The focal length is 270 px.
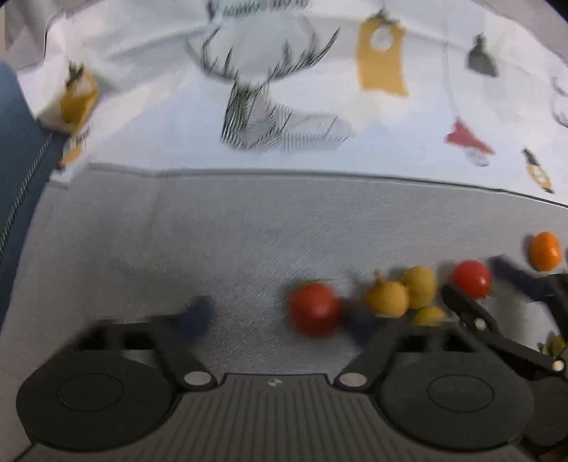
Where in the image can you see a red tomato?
(314, 309)

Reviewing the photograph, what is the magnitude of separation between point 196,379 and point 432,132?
0.30m

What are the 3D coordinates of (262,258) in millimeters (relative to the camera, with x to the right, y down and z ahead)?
(-10, 14, 177)

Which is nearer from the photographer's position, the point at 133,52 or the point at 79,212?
the point at 79,212

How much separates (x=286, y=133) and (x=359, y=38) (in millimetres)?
163

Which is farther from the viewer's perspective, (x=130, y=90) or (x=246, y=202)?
(x=130, y=90)

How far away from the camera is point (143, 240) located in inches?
7.09

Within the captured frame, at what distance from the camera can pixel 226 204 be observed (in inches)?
7.75

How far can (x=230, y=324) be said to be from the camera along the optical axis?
157 millimetres

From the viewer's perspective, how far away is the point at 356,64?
0.25 metres

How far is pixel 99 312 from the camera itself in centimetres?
15.2

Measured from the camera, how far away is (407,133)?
0.755ft

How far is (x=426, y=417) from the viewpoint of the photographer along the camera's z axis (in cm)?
4.1

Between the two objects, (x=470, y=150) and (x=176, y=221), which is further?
(x=470, y=150)

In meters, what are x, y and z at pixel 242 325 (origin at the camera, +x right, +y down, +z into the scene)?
(-0.021, 0.054, 0.156)

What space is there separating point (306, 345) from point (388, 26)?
0.35 metres

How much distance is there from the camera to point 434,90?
0.825 feet

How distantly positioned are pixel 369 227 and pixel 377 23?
25.3 cm
